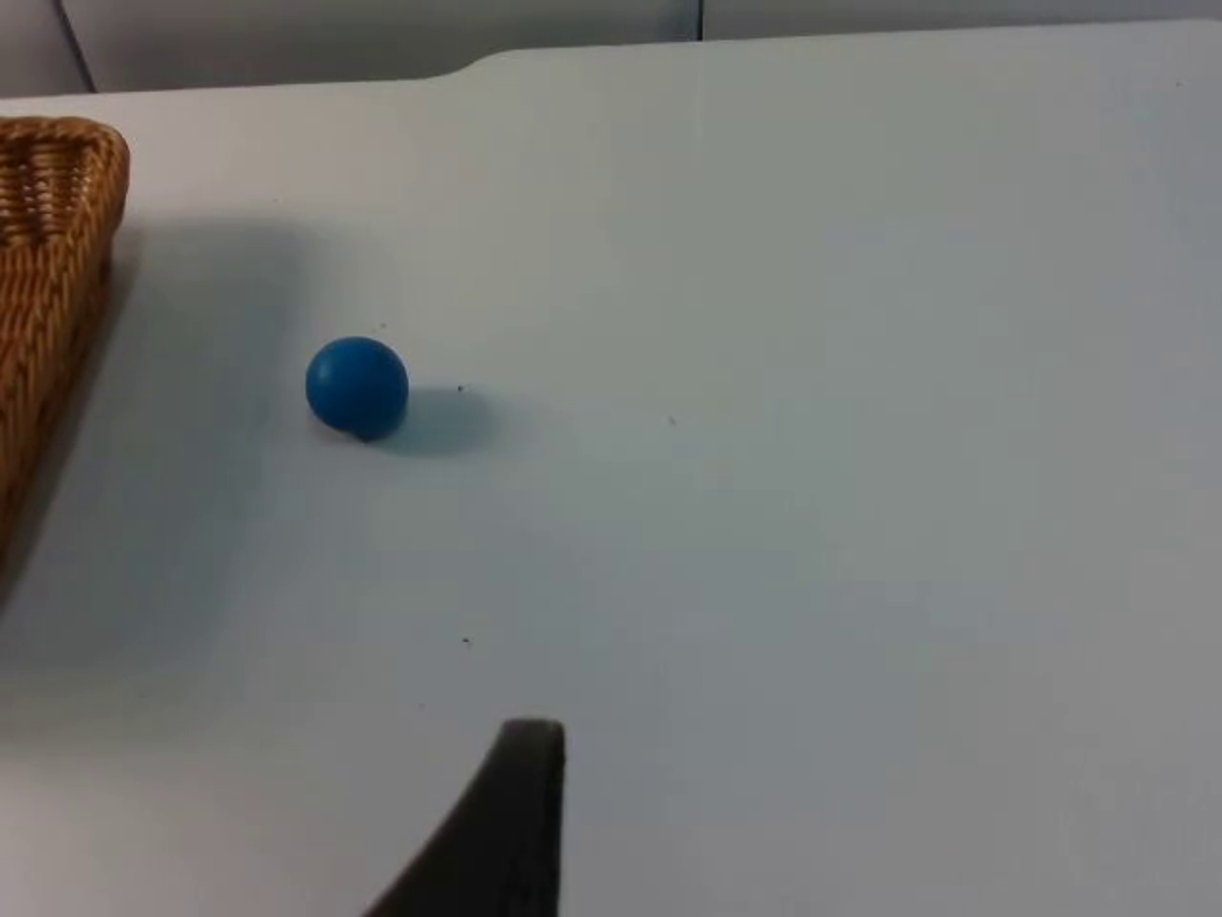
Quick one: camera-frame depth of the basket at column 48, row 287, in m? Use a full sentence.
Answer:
The camera is separated from the basket at column 48, row 287 by 0.498 metres.
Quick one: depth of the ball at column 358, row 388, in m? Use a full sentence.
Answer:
The camera is separated from the ball at column 358, row 388 by 0.490 metres.
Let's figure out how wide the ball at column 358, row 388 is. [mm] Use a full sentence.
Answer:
In reality, the ball at column 358, row 388 is 43 millimetres wide.
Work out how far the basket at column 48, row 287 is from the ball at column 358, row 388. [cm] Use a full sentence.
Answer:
The distance separating the basket at column 48, row 287 and the ball at column 358, row 388 is roughly 13.9 centimetres.
